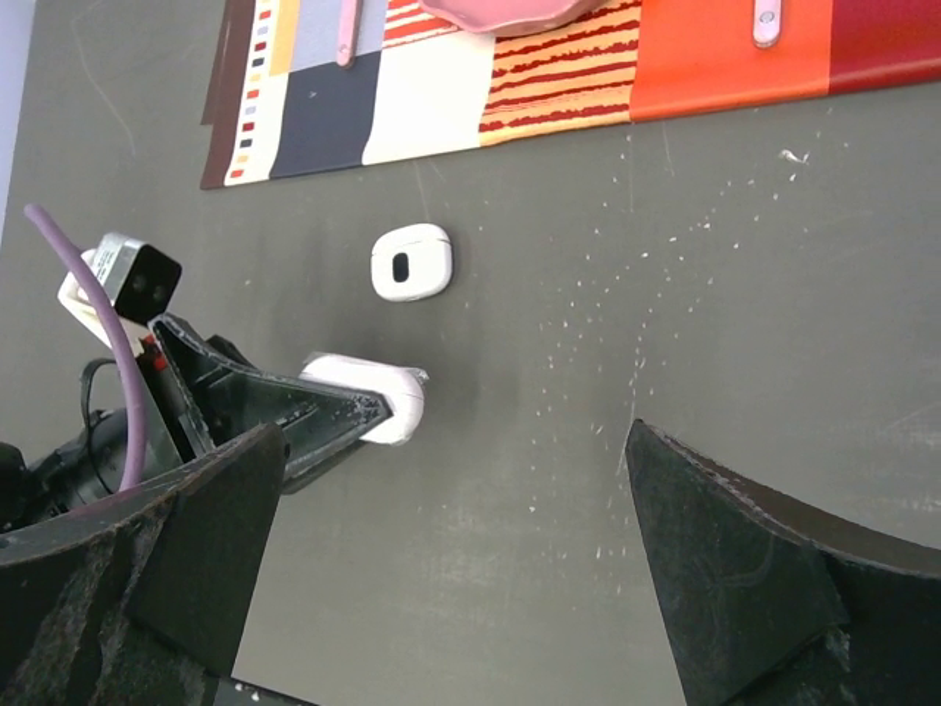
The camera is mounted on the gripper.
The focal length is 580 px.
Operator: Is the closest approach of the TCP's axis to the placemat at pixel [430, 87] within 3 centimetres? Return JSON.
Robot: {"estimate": false}
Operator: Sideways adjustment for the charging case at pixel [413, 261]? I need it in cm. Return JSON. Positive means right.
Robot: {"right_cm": -2.9}
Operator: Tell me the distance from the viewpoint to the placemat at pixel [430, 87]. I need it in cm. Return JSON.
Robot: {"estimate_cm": 38.4}
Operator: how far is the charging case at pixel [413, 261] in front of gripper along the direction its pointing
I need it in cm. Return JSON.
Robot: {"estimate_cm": 18.5}
